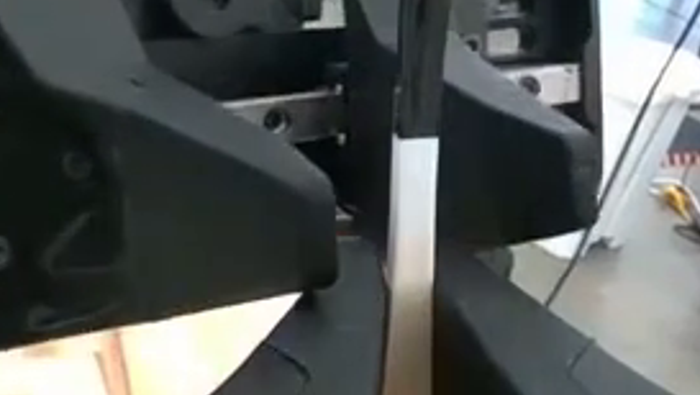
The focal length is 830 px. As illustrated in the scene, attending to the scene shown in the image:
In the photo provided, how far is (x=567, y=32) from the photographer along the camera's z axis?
203 millimetres

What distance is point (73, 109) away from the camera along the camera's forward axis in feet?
0.405

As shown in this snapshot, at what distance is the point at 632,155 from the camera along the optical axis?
2271mm

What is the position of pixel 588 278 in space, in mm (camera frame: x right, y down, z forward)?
(681, 227, 2422)

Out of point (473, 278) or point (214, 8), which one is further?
point (214, 8)

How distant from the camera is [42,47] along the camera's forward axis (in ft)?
0.414

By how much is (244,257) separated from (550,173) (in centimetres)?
4.3

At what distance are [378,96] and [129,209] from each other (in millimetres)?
51

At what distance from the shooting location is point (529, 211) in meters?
0.120

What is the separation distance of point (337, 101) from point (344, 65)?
10 mm

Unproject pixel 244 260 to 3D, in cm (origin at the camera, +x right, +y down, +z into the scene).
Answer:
(-1.4, 0.8, 11.1)

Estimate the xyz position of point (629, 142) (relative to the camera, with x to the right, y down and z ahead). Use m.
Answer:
(0.730, -0.147, 2.186)

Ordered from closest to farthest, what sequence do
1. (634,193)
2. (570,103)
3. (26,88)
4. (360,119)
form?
(26,88)
(360,119)
(570,103)
(634,193)

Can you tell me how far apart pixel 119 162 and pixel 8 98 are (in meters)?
0.025

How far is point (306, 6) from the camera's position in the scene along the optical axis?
18.5cm

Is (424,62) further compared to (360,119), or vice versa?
(360,119)

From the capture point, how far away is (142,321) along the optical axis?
0.131 m

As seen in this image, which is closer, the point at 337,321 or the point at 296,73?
the point at 337,321

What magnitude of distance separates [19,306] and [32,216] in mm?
15

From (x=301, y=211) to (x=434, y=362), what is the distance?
24 mm

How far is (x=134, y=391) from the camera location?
20.47 inches

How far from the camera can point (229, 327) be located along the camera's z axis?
59.3 cm

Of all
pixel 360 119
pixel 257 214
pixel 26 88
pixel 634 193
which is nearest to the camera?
pixel 257 214
